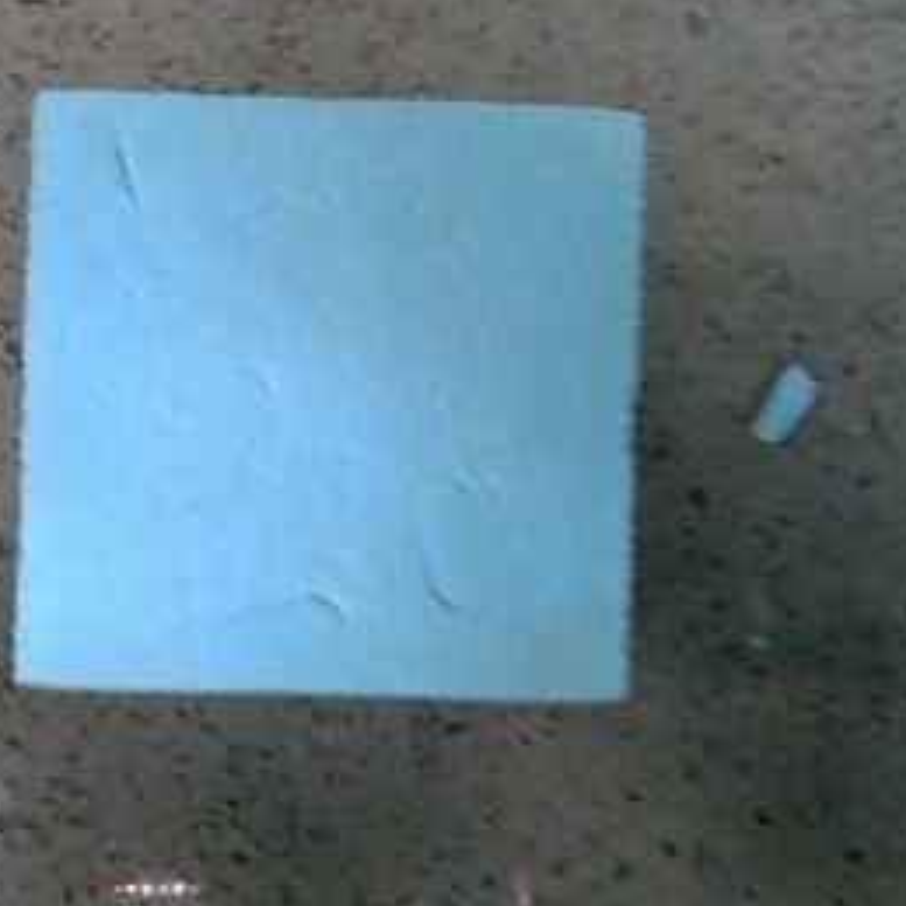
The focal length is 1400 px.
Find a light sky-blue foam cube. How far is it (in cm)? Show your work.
Pixel: (330, 330)
Edge pixels: (24, 388), (633, 407)
Apparent size = sqrt((633 - 24)^2 + (407 - 388)^2) = 609 px
Real size ≈ 5.7 cm
Depth = focal length * real size / apparent size = 1400 * 5.7 / 609 = 13.1 cm
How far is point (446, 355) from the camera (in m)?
0.132
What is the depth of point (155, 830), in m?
0.186
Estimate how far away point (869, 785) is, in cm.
18.9
